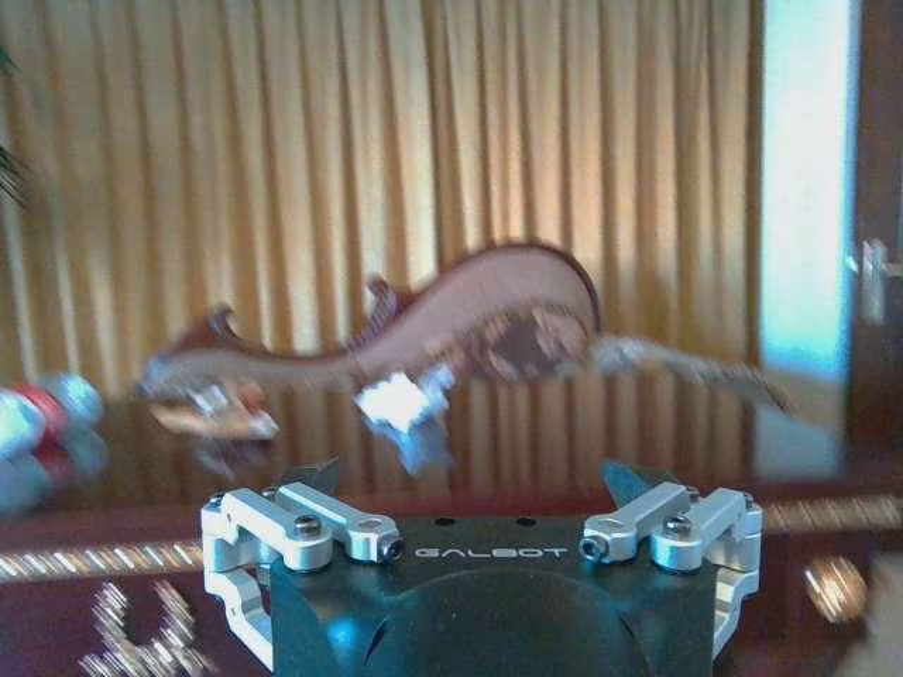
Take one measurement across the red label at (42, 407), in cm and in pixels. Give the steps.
True span ≈ 5.9 cm
Endpoints: (30, 385), (57, 433)
Span in the image = sqrt((57 - 30)^2 + (433 - 385)^2) = 55 px
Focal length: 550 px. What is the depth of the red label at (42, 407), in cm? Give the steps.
Depth = focal length * true span / span in the image = 550 * 5.9 / 55 = 59.0 cm
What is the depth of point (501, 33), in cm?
246.7
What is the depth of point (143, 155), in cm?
240.5
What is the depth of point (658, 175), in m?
2.569
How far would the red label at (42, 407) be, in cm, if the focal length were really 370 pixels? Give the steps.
Depth = focal length * true span / span in the image = 370 * 5.9 / 55 = 39.7 cm
